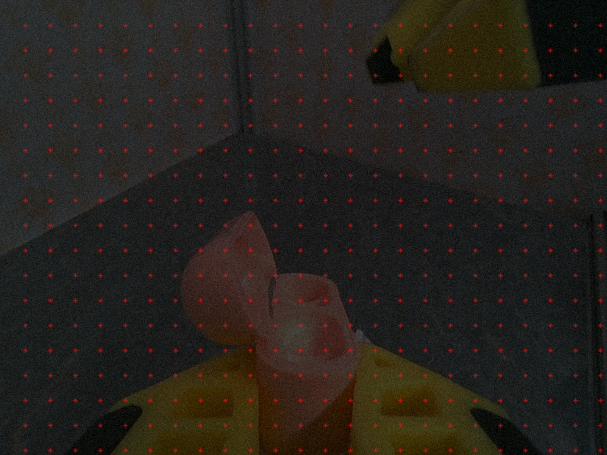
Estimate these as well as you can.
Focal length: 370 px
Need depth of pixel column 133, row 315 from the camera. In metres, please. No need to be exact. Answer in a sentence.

The depth at pixel column 133, row 315 is 0.43 m.

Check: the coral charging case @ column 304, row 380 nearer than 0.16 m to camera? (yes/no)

Yes

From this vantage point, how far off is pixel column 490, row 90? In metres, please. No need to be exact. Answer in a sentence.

In camera coordinates, pixel column 490, row 90 has a depth of 0.13 m.

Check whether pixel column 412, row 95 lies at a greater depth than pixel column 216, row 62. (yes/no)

No

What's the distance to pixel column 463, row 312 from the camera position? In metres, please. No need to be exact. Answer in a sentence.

Measured from the camera, pixel column 463, row 312 is 0.44 m away.

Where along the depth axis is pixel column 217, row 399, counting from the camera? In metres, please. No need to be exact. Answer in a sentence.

Seen from the camera, pixel column 217, row 399 lies at a depth of 0.07 m.

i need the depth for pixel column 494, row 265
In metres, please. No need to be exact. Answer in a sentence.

Pixel column 494, row 265 has a depth from the camera of 0.51 m.

